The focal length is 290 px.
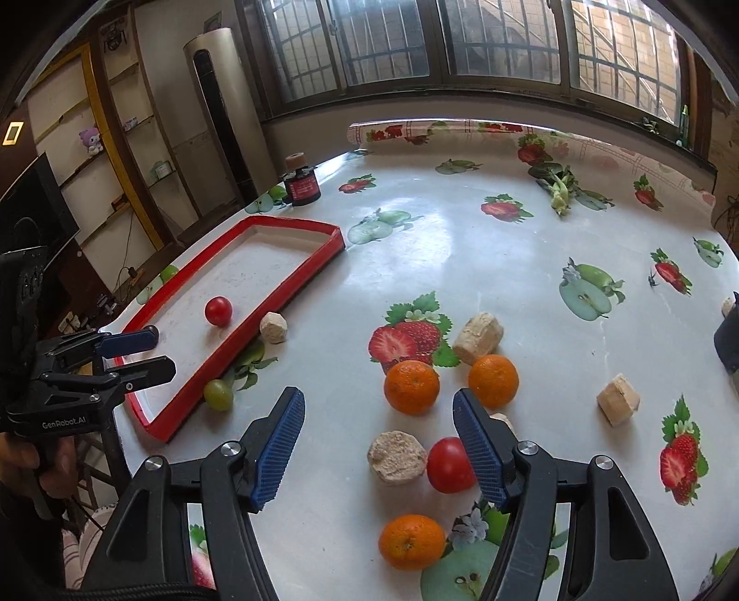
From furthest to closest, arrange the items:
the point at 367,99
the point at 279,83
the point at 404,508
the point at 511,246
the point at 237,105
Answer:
the point at 279,83
the point at 237,105
the point at 367,99
the point at 511,246
the point at 404,508

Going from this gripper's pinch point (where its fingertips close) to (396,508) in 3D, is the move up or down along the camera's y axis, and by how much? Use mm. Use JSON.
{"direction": "down", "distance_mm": 78}

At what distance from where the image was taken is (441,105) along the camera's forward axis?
3.421 ft

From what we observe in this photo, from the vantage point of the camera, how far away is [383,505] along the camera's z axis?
14.7cm

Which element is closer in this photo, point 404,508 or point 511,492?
point 511,492

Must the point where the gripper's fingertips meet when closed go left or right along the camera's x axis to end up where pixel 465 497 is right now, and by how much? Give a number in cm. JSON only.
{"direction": "right", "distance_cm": 5.2}

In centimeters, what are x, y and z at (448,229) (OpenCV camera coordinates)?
(8.6, -10.7, 32.6)

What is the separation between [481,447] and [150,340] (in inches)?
9.79

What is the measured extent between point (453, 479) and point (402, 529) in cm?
3.8

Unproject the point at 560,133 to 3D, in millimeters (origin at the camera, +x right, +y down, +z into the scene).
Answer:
(337, -338, 356)

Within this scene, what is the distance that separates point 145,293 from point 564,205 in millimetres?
651

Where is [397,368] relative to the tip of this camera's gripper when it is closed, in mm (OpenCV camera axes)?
(12, -5, 50)

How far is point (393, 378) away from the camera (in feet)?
0.576

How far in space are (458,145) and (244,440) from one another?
62.6cm

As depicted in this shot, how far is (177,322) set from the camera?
0.985 feet

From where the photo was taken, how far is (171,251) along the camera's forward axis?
1.544 meters

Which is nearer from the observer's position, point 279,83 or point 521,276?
point 521,276

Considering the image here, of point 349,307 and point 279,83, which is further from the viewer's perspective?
point 279,83

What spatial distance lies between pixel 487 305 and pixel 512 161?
41.4cm

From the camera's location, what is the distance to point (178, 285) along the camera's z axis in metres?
0.334

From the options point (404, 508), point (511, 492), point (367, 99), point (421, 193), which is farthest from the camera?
point (367, 99)

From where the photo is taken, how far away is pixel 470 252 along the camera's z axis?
28.9 cm

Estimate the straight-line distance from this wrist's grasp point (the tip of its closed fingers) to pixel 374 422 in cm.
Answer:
6.7

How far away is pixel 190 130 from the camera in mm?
1389

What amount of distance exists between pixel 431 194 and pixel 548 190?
20.5 centimetres

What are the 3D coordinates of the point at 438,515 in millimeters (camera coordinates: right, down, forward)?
(36, 117, 137)

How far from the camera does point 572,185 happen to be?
0.385 metres
